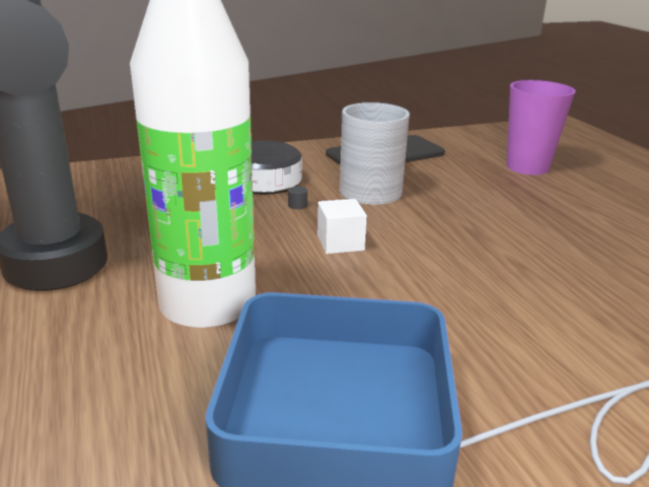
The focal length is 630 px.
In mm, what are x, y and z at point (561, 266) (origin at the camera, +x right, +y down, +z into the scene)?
(211, 20, 564)

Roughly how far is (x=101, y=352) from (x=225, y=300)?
9.2 cm

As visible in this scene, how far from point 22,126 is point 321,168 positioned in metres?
0.370

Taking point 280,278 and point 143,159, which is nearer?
point 143,159

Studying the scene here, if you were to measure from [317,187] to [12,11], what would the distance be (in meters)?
0.365

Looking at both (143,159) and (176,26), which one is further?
(143,159)

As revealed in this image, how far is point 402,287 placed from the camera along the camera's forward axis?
1.726 ft

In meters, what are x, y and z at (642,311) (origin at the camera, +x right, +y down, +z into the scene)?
(0.253, 0.054, 0.503)

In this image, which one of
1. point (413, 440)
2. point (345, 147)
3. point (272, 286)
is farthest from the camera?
point (345, 147)

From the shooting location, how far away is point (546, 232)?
623 mm

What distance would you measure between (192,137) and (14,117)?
0.494 ft

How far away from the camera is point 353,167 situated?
26.03 inches

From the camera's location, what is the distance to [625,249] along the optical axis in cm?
59.7

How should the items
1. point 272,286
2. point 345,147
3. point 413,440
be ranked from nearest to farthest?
point 413,440 < point 272,286 < point 345,147

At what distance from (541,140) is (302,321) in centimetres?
42.8

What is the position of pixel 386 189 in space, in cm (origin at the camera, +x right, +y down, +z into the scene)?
(6.6, -5.7, 66.7)

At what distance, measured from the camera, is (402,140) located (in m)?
0.652

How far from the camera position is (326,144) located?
2.746 feet

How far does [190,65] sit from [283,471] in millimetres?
240

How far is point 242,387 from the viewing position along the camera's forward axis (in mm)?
408

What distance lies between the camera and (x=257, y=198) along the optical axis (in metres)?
0.678

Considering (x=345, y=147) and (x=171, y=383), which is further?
(x=345, y=147)

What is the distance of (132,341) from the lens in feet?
1.485
